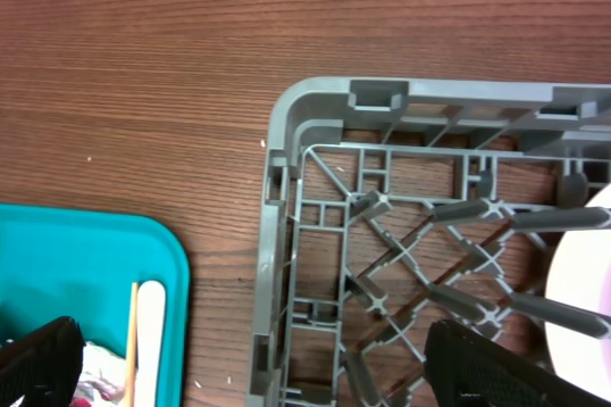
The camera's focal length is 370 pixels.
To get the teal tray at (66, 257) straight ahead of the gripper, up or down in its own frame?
Down
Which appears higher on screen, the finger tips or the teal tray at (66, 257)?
The teal tray at (66, 257)
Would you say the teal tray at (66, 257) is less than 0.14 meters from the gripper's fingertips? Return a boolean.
False
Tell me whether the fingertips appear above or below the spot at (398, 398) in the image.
Above
